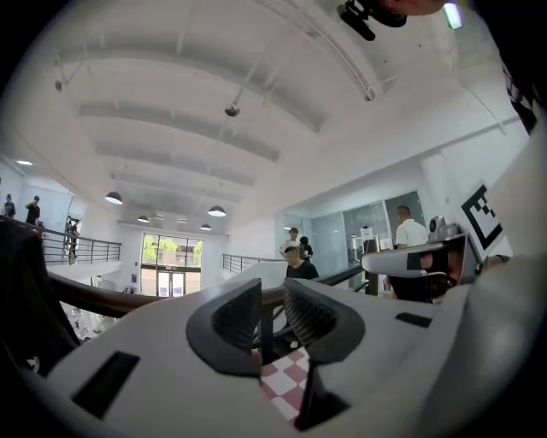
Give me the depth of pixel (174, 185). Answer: 14.0 feet
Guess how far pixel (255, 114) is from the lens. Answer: 7.4 feet
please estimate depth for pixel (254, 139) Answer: 9.7 feet
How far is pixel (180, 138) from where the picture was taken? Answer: 8.3 feet
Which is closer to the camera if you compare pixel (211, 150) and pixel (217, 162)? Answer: Pixel (211, 150)
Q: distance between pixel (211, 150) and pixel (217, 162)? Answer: 1.7 feet
